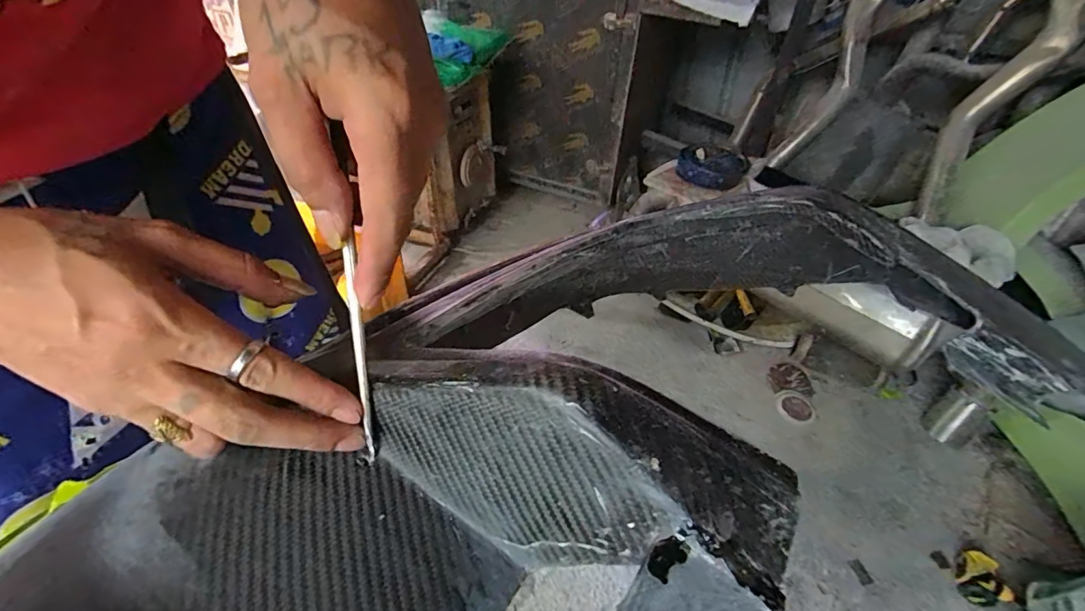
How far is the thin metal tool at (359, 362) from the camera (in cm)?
22.9
